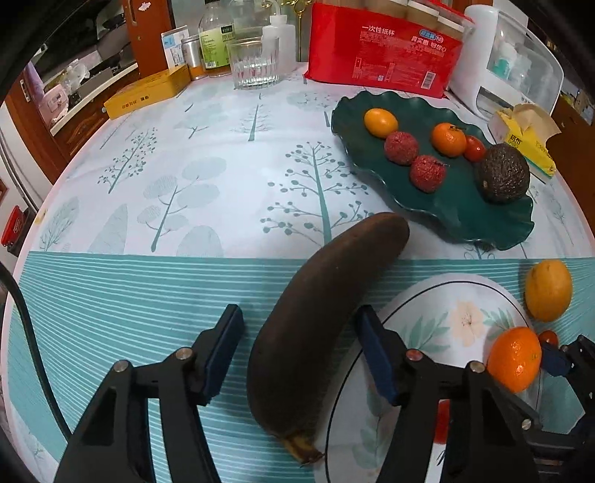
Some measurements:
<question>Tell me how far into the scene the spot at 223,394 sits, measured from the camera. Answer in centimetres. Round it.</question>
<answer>I'd estimate 10 centimetres.</answer>
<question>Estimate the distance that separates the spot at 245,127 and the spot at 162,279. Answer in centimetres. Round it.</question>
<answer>roughly 18 centimetres</answer>
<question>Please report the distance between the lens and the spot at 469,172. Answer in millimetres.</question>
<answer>The spot at 469,172 sits about 184 millimetres away.</answer>
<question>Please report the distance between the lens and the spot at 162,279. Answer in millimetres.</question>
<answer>That's 135 millimetres.</answer>
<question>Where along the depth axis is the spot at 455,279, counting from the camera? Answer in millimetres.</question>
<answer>Its depth is about 132 millimetres.</answer>
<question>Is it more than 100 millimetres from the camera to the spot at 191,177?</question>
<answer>Yes</answer>
